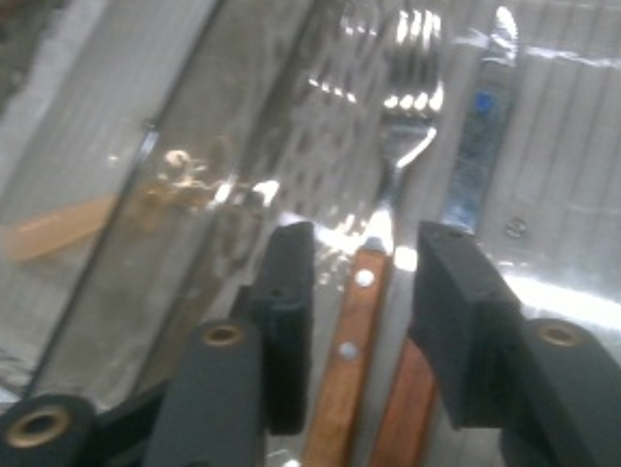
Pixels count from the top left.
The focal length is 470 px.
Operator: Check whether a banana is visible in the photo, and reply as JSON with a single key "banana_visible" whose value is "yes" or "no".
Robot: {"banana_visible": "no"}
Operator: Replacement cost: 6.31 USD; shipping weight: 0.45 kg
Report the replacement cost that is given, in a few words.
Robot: 6.31 USD
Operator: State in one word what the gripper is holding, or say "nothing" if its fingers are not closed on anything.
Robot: Nothing
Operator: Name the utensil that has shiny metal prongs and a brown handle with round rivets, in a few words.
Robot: a wooden-handled fork
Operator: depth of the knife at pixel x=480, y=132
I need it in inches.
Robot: 7.6 inches
